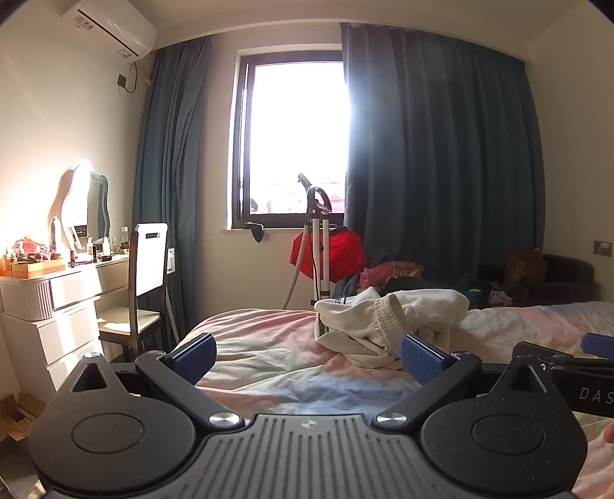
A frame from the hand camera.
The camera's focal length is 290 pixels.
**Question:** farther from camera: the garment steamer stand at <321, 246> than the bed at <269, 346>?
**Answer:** Yes

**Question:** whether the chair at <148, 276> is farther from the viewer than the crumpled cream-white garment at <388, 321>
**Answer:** Yes

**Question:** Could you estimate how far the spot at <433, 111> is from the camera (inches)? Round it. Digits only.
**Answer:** 60

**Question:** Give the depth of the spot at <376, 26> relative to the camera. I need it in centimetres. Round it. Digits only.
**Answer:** 150

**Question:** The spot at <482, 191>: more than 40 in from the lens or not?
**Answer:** Yes

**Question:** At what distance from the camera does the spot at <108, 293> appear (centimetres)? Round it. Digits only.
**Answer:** 110

